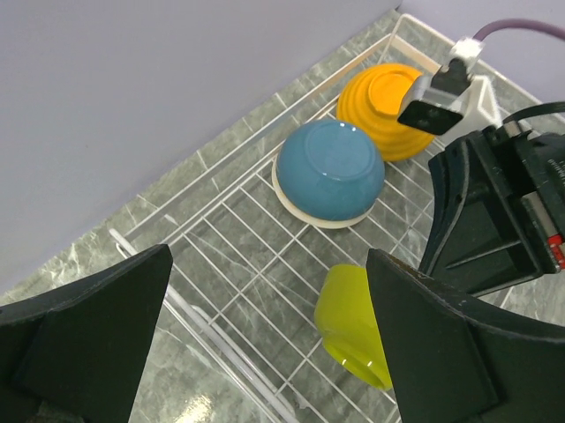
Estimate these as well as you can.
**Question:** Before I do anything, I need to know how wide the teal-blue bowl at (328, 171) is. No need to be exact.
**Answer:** 4 inches

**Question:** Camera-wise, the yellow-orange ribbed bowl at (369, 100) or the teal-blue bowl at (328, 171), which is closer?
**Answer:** the teal-blue bowl

